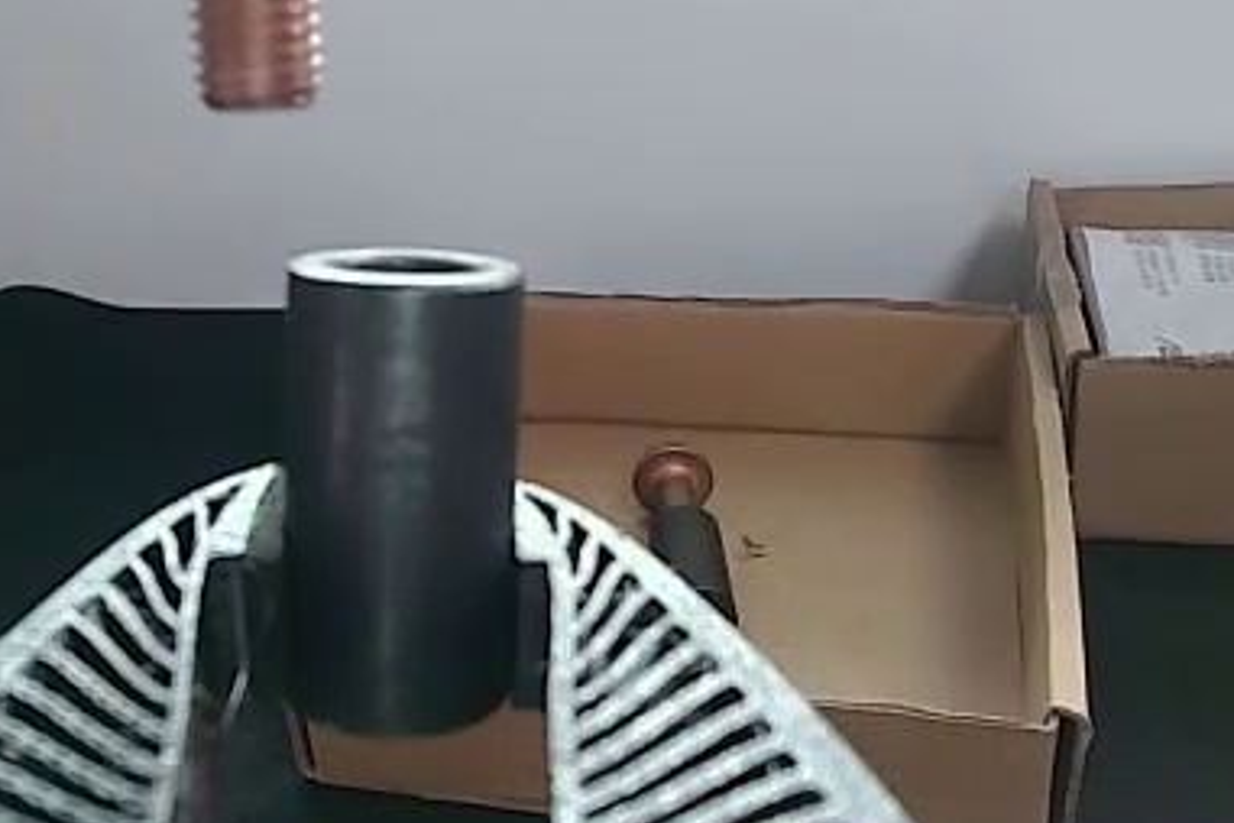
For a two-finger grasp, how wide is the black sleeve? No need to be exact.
Around 19 mm.
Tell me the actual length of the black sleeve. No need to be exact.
Around 39 mm.
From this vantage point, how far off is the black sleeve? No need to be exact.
Around 114 mm.
